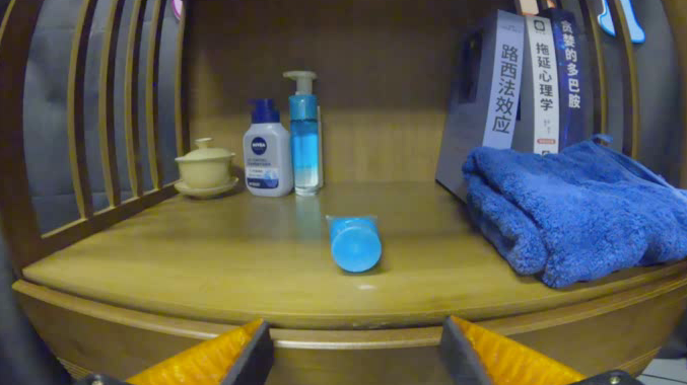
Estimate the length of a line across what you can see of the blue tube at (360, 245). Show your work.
True size ≈ 3.1 cm
Endpoints: (330, 245), (381, 245)
Size in pixels = 381 − 330 = 51 px
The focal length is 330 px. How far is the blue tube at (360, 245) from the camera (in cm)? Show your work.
Distance = focal length × true size ÷ size in pixels = 330 × 3.1 ÷ 51 = 20.1 cm
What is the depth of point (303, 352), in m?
0.14
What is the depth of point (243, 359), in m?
0.11
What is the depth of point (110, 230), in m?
0.27
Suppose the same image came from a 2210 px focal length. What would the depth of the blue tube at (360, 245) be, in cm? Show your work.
Distance = focal length × true size ÷ size in pixels = 2210 × 3.1 ÷ 51 = 134.3 cm
